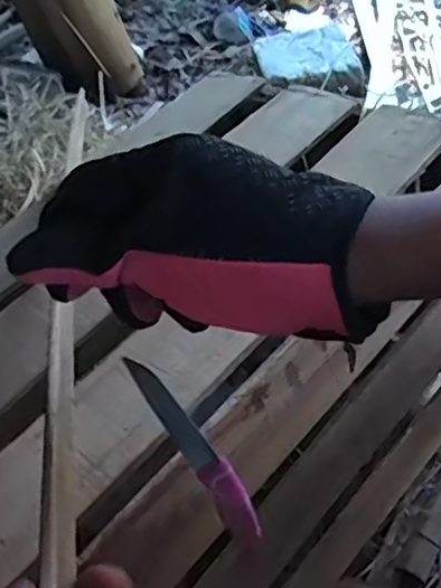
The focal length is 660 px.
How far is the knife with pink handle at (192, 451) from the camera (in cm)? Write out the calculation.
Edge pixels: (131, 359), (253, 555)
Physical size ≈ 13.2 cm
Size in the image = sqrt((253 - 131)^2 + (555 - 359)^2) = 231 px
Distance from the camera = focal length * physical size / size in the image = 660 * 13.2 / 231 = 37.7 cm
